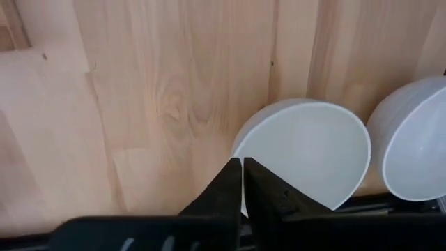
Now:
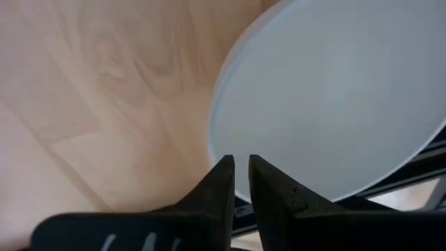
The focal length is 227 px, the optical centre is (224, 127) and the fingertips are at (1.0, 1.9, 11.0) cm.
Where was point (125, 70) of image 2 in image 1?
[180, 115]
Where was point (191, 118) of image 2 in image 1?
[210, 154]
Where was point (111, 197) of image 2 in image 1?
[133, 204]
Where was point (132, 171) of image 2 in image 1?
[157, 186]
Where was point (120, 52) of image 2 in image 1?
[183, 104]
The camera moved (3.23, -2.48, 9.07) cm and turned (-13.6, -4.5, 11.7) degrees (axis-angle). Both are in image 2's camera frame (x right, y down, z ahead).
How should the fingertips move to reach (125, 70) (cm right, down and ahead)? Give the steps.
Match in image 1: (180, 115)
Lens distortion: small
Without the rotation = (180, 115) rotated by (13.6, 4.5, -11.7) degrees = (190, 68)
Shift in x = 190 - 125 = 65 px
Pixels from centre = 190 - 224 = -34 px
Depth = (focal length * move right - pixels from centre * move ahead) / shift = (227 * 3.23 - (-34) * 9.07) / 65 = (733.21 - (-308.38)) / 65 = 1041.59 / 65 = 16.0 cm
Right of the camera = (x - centre x) * depth / focal length = (125 - 224) * 16.0 / 227 = -7.0 cm
Down from the camera = (y - centre y) * depth / focal length = (70 - 127) * 16.0 / 227 = -4.0 cm
Offset = (right, down, depth) - fingertips = (-7.0, -4.0, 16.0) - (1.0, 1.9, 11.0) = (-8.0, -5.9, 5.0) cm
Would the fingertips close on that exact spot? no
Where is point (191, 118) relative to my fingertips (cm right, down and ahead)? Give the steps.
Match in image 1: (210, 154)
Lens distortion: small
Without the rotation = (210, 154) rotated by (13.6, 4.5, -11.7) degrees = (228, 101)
Shift in x = 228 - 191 = 37 px
Pixels from centre = 228 - 224 = 4 px
Depth = (focal length * move right - pixels from centre * move ahead) / shift = (227 * 3.23 - 4 * 9.07) / 37 = (733.21 - 36.28) / 37 = 696.93 / 37 = 18.8 cm
Right of the camera = (x - centre x) * depth / focal length = (191 - 224) * 18.8 / 227 = -2.7 cm
Down from the camera = (y - centre y) * depth / focal length = (118 - 127) * 18.8 / 227 = -0.7 cm
Offset = (right, down, depth) - fingertips = (-2.7, -0.7, 18.8) - (1.0, 1.9, 11.0) = (-3.7, -2.6, 7.8) cm
Would the fingertips close on that exact spot? no
